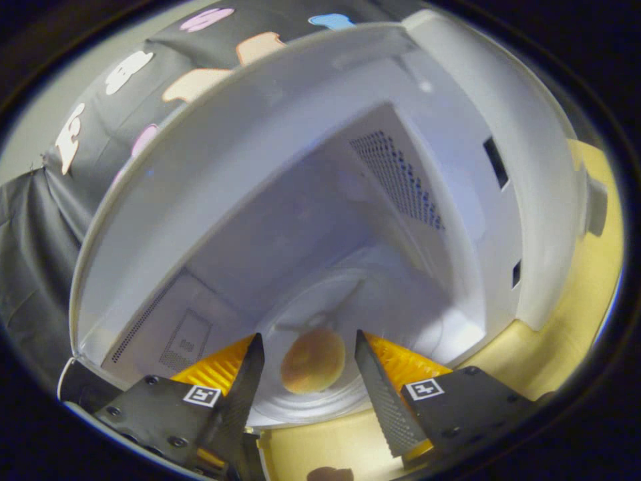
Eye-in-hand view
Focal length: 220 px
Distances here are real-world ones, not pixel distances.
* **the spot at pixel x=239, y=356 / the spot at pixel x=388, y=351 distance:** 8.3 cm.
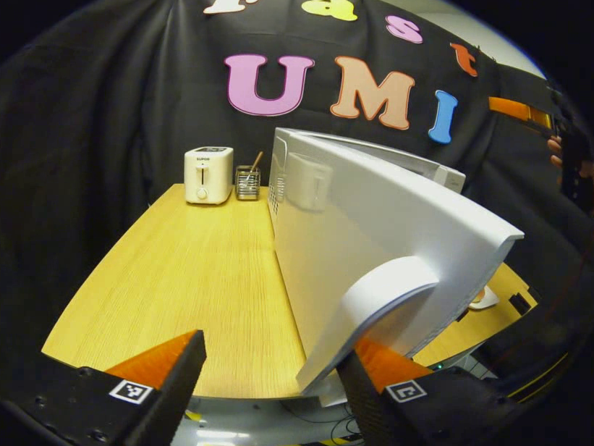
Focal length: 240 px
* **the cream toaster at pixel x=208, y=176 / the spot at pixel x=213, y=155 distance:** 6.7 cm.
